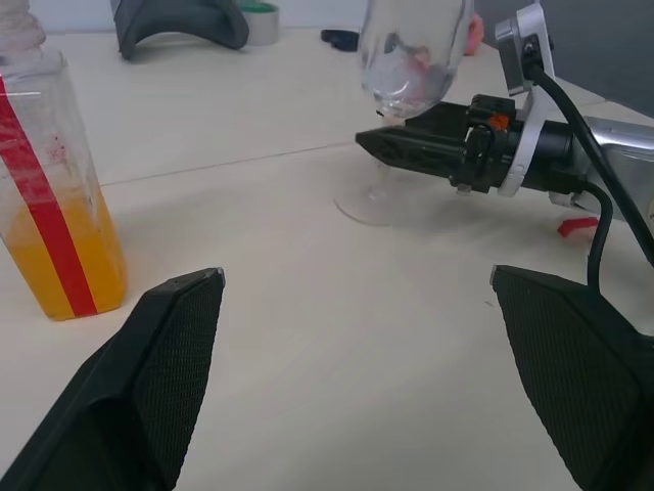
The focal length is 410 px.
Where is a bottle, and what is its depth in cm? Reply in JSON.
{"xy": [395, 33], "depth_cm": 23.8}
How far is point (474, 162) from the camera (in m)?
0.262
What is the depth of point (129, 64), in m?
0.490
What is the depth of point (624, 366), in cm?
6.0
